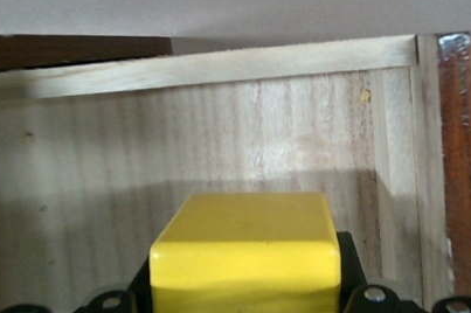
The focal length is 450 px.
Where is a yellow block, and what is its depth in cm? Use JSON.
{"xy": [247, 264], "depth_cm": 12.5}
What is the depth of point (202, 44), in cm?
31.1
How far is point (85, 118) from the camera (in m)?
0.17
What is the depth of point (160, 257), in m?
0.12
